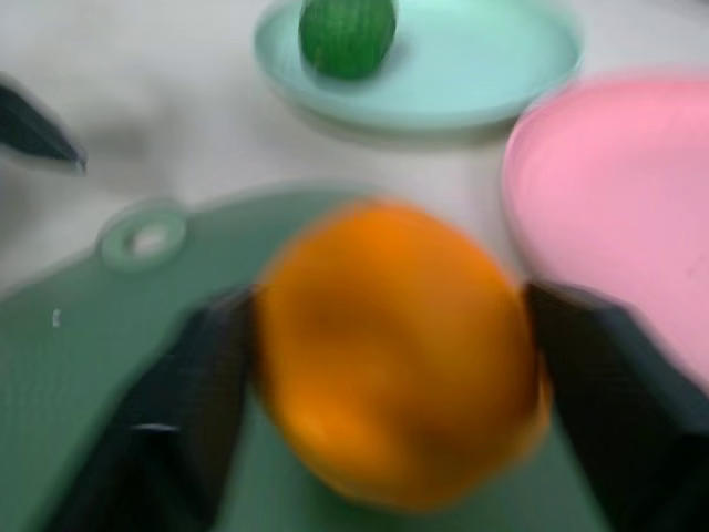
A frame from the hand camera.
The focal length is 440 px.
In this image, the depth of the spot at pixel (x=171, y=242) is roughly 18.8 centimeters.
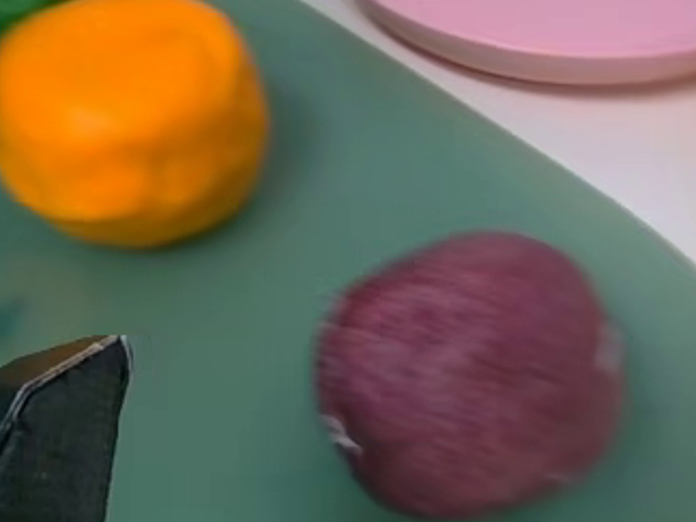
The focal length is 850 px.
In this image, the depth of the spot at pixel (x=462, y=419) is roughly 15.5 centimeters.
